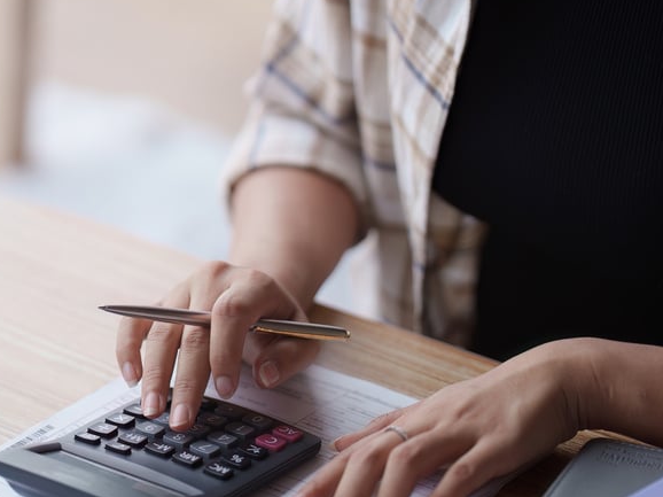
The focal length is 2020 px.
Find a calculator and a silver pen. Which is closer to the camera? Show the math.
Calculator: pixel (154, 464), depth: about 102.3 cm
Silver pen: pixel (207, 320), depth: about 113.5 cm
Depths: 102.3 < 113.5
Answer: calculator
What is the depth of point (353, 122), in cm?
142.4
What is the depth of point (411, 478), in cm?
102.6
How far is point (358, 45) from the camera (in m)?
1.38
